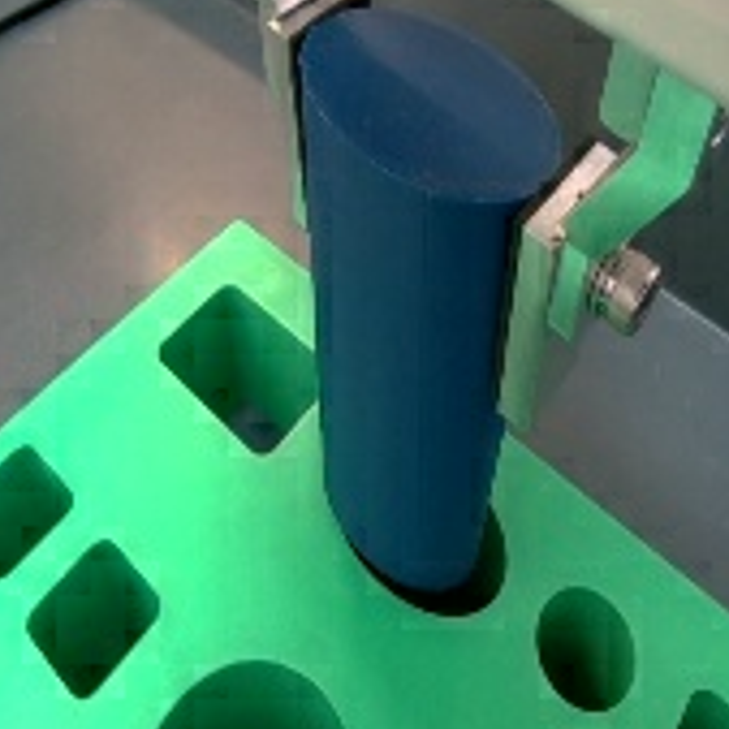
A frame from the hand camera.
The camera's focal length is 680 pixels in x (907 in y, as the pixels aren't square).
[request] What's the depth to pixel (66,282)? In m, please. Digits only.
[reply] 0.315
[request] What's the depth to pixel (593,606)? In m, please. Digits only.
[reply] 0.185
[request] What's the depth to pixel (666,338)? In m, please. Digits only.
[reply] 0.299
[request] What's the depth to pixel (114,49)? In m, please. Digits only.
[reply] 0.417
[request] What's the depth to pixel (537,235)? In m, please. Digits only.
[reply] 0.108
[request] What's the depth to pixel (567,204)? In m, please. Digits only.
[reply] 0.109
